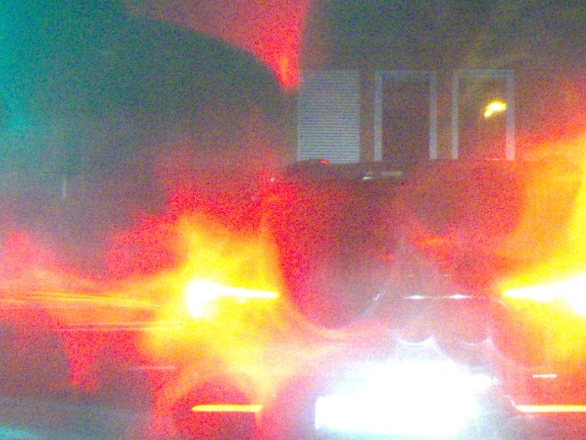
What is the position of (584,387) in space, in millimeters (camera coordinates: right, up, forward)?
(1018, -582, 8275)

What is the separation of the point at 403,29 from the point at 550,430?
73.5 feet

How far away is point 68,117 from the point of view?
102 feet

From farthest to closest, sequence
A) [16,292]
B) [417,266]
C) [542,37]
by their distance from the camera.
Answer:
1. [542,37]
2. [16,292]
3. [417,266]

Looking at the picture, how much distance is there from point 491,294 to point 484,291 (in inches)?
2.2

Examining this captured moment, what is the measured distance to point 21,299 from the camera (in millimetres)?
27623

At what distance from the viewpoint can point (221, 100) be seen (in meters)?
30.7

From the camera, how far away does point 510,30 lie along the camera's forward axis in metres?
30.3

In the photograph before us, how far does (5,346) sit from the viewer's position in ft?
103

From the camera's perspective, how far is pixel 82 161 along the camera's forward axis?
31202mm

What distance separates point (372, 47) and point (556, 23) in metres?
2.38

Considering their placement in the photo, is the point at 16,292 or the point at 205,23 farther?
the point at 205,23

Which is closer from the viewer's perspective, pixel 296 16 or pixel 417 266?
pixel 417 266

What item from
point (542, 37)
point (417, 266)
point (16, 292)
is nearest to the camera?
point (417, 266)

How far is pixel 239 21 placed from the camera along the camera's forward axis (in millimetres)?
30685

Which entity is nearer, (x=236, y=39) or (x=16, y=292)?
(x=16, y=292)

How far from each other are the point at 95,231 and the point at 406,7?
5271mm

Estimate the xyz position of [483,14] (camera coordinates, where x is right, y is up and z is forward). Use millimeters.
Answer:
(2425, 2604, 30321)

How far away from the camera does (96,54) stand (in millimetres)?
31020

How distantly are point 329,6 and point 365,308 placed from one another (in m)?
22.5

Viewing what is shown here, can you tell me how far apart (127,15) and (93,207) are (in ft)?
12.2

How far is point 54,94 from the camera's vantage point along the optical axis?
102 feet

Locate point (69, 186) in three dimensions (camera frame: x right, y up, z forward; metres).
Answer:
(-2.93, 0.44, 31.16)
